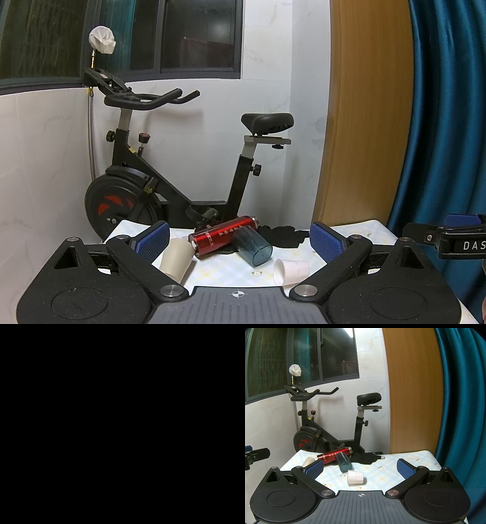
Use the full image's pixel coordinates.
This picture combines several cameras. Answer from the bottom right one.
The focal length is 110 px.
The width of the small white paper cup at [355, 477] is 0.067 m.
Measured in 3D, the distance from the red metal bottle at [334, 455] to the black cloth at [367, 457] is 0.182 m.
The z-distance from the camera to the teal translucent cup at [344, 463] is 0.505 m.
